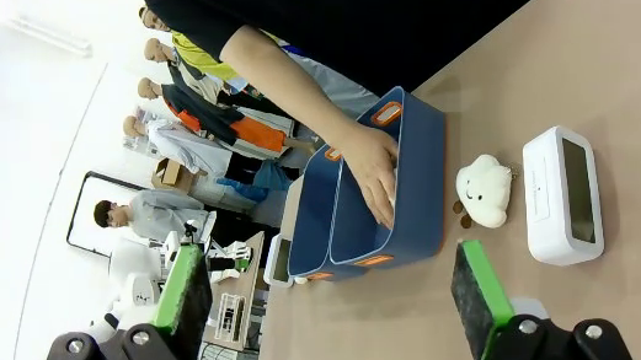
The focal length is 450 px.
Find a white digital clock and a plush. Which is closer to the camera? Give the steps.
White digital clock: pixel (559, 171), depth: about 41.2 cm
Plush: pixel (482, 183), depth: about 55.3 cm
Comparison: 41.2 < 55.3
Answer: white digital clock
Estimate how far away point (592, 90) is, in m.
0.486
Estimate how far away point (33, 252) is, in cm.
373.9
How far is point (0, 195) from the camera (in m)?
3.704
